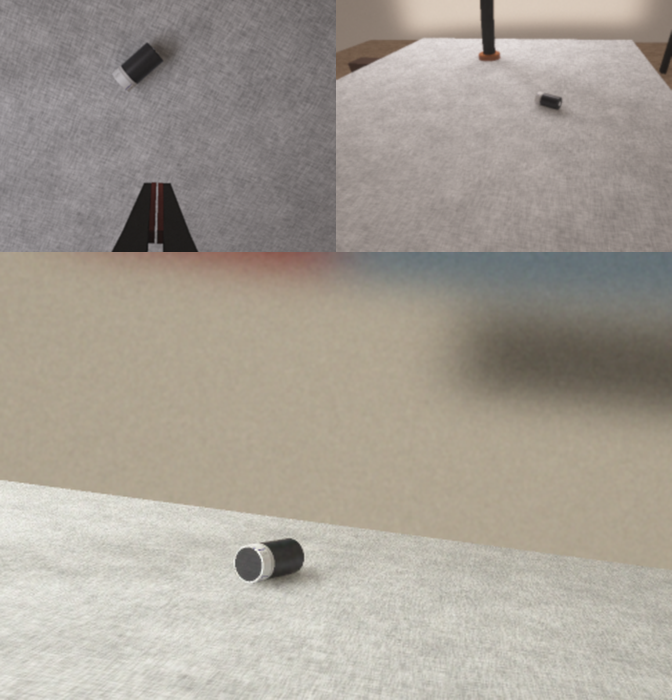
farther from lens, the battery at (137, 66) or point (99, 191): point (99, 191)
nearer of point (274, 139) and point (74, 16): point (74, 16)
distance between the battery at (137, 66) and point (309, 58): 247 millimetres
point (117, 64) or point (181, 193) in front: point (117, 64)
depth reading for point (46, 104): 438 millimetres
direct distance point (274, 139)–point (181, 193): 164 millimetres
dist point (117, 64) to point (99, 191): 198 millimetres
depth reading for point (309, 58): 459 millimetres
